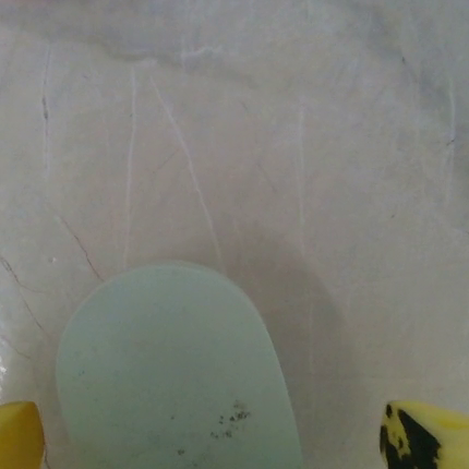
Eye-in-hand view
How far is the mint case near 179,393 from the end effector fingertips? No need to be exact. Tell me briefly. Right now, the mint case near 179,393 is 0.02 m from the gripper tips.
